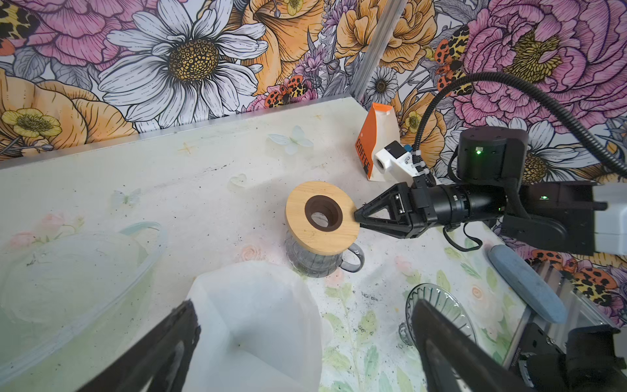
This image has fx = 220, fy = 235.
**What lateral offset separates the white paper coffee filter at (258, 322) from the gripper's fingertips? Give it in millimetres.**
left 44 millimetres

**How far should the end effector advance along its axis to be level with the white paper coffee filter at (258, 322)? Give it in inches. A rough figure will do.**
roughly 3 inches

